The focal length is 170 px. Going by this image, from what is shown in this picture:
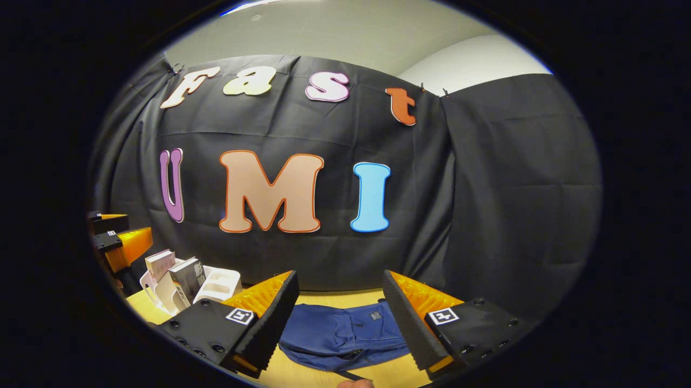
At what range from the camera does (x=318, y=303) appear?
48.3 centimetres

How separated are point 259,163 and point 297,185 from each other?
14.8 cm

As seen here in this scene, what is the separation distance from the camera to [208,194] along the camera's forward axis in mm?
390

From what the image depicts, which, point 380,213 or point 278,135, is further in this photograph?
point 380,213

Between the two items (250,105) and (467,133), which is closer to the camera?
(250,105)

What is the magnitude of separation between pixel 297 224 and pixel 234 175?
28.3cm

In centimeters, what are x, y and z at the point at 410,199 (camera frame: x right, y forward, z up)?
(26.4, 63.9, 3.4)

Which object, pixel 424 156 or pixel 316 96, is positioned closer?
pixel 316 96

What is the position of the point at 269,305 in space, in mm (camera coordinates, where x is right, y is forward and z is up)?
(-49, 75, -71)

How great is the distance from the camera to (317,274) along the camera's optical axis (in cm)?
57.7

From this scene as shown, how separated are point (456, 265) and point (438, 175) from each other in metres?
0.488

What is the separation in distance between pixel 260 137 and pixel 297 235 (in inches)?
15.47

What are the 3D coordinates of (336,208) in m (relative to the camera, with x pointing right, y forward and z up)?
(-0.032, 0.560, -0.005)

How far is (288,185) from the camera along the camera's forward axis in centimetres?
48.1

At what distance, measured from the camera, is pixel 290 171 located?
47.4 cm

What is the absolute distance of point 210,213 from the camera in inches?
15.91

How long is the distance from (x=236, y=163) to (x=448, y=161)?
2.858 ft

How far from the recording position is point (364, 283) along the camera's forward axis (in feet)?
2.089

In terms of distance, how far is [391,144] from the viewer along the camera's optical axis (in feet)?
1.899

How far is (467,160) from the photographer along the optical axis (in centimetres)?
53.3

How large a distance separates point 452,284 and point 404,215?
490 mm
